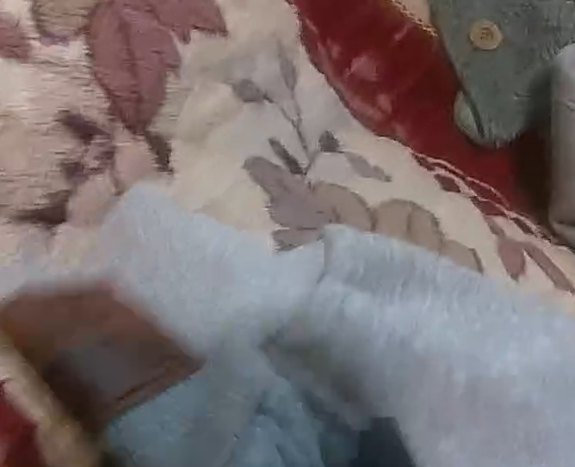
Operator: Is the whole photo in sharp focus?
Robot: No, much of it is blurry, especially toward the bottom.
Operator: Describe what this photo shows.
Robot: Pale bluish-white fabric lies across a cream cover with a floral design and red areas. A blurry brown, angular object is at the lower left, and a grey-green cloth item with a button is at the upper right.
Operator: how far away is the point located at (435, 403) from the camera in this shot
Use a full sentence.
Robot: The camera's distance to the point located at (435, 403) comes out to 13.2 cm.
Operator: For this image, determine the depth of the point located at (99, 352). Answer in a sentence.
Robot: Seen from the camera, the point located at (99, 352) lies at a depth of 11.4 cm.
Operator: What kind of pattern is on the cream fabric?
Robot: It has a pattern of flowers and leaves in muted purple, pink and tan shades.
